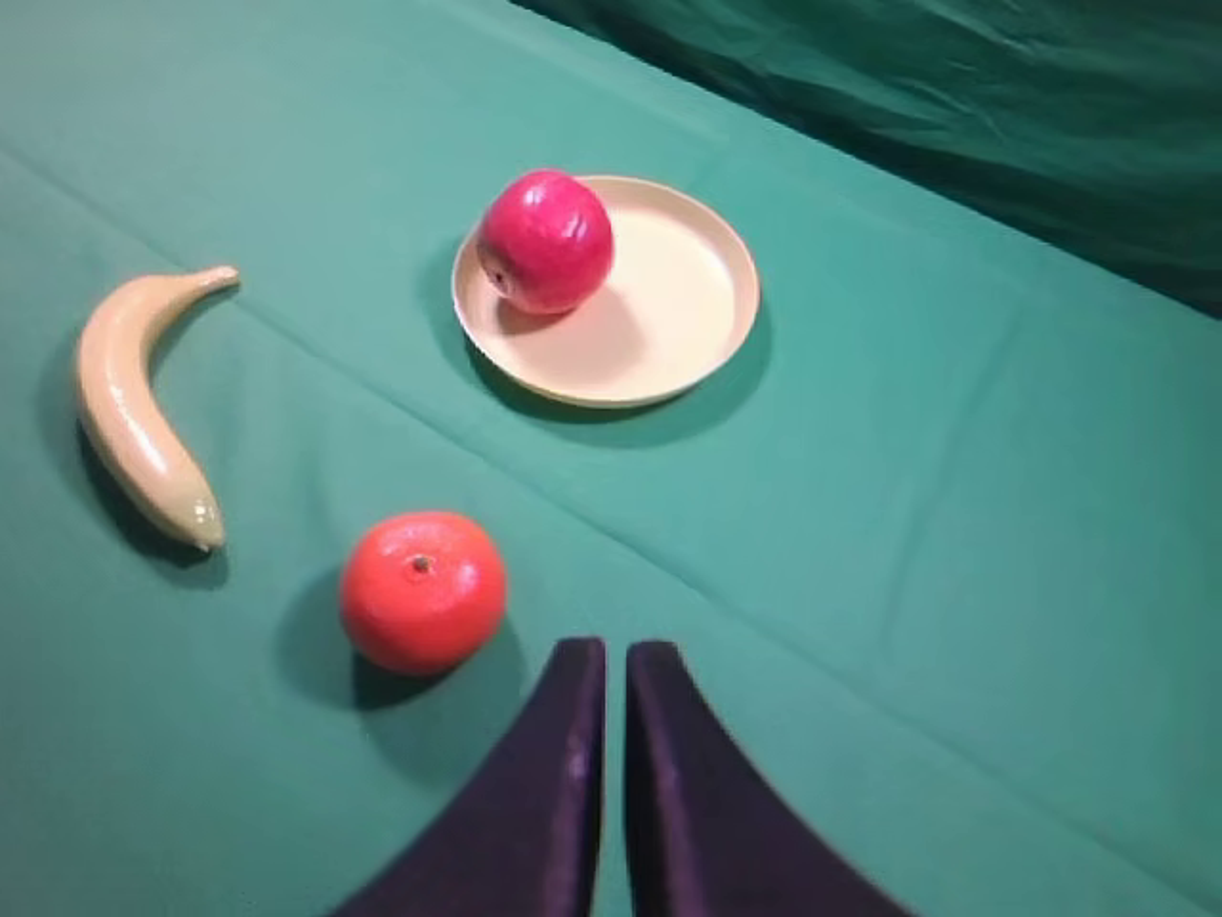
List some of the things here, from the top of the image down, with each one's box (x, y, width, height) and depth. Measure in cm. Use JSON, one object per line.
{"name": "pink apple", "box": [475, 170, 140, 145], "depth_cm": 49.8}
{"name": "yellow banana", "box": [76, 266, 163, 284], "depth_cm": 47.4}
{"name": "red tomato", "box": [340, 512, 166, 162], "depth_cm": 41.2}

